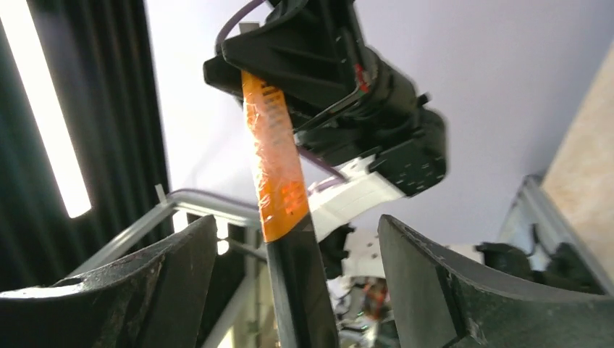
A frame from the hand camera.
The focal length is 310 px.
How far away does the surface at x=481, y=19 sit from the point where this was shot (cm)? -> Around 56.6 cm.
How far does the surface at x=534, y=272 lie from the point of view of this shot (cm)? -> Close to 44.4 cm.
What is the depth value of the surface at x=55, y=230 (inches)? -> Roughly 82.5 in from the viewpoint.
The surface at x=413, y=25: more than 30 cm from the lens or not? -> yes
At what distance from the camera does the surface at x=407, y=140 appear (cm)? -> Depth: 29.2 cm.
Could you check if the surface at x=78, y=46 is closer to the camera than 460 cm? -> yes
